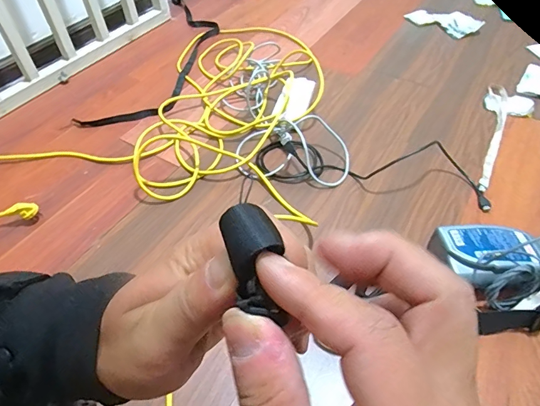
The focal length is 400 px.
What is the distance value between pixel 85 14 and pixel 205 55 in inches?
14.58

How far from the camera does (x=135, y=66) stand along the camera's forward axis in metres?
1.13

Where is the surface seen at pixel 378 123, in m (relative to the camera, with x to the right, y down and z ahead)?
(0.264, -0.195, 0.989)

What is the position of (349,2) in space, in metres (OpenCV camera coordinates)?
(0.284, -0.713, 1.437)

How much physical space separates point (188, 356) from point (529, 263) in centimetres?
65.2

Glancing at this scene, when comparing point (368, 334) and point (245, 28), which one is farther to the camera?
point (245, 28)

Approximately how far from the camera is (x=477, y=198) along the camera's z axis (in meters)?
0.84

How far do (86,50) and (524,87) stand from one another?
3.944ft

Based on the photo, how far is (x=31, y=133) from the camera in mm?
918

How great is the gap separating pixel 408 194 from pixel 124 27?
38.31 inches

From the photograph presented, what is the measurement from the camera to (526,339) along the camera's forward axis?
63.4 centimetres

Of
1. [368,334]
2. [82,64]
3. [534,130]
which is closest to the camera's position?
[368,334]

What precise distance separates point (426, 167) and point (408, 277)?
0.83m

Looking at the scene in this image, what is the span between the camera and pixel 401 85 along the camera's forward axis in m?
1.10

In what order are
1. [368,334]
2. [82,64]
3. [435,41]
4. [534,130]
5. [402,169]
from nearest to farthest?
[368,334] → [402,169] → [534,130] → [82,64] → [435,41]

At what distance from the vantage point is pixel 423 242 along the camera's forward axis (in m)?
0.76

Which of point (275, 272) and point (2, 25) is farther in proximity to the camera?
point (2, 25)

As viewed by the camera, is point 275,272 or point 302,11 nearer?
point 275,272

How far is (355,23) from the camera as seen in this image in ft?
4.32

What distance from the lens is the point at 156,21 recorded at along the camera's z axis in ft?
4.18

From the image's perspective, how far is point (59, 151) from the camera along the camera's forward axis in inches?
34.81

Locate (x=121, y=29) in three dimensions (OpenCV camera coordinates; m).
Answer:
(-0.452, -0.527, 1.198)

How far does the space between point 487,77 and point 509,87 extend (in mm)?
71
